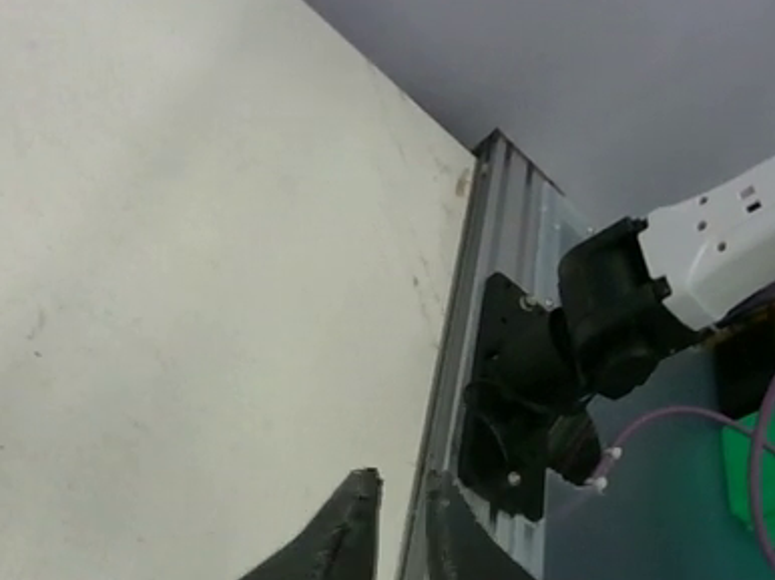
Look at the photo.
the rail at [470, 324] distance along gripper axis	0.313 meters
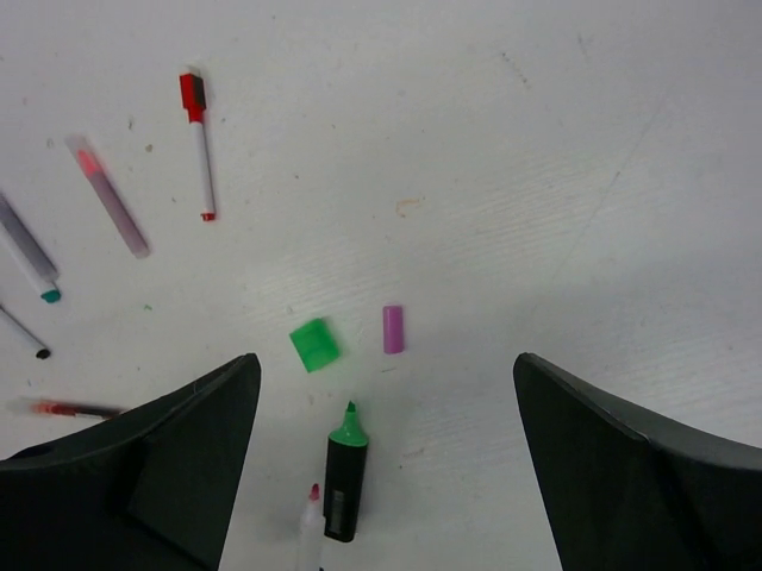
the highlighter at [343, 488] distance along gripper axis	0.017 meters
